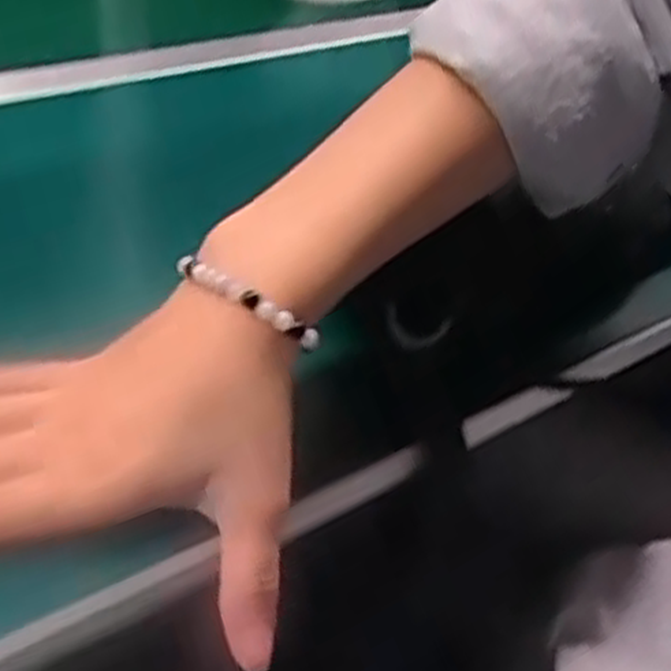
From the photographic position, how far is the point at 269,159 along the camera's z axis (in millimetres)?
640

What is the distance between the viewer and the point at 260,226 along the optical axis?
30.7 centimetres

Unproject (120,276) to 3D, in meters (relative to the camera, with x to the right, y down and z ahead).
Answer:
(-0.132, -0.036, 0.585)

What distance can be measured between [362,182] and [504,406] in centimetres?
11.9

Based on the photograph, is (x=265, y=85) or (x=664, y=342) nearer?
(x=664, y=342)

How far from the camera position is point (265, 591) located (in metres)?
0.298

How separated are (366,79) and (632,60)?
0.365 metres

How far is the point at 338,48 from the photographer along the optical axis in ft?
2.186

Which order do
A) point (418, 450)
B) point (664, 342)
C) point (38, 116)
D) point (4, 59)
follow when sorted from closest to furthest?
point (418, 450) → point (664, 342) → point (38, 116) → point (4, 59)

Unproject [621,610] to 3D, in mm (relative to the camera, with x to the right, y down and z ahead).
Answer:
(134, 128, 455)

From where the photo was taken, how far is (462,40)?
33.4cm

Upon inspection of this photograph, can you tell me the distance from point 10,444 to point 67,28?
1.014 m

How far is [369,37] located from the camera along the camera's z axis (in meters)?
0.679

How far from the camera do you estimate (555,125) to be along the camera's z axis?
1.077ft

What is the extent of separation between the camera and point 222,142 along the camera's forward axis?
0.605 metres

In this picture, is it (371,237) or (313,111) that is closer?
(371,237)

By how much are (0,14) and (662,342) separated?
91.0 cm

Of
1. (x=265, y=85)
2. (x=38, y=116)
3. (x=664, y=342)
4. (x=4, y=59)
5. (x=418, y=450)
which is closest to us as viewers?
(x=418, y=450)

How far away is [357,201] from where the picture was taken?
1.008 ft

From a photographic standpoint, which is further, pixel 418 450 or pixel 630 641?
pixel 630 641

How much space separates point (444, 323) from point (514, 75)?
119 mm

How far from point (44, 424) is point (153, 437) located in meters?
0.041

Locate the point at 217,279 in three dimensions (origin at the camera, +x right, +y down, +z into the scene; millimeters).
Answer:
(-37, -18, 297)
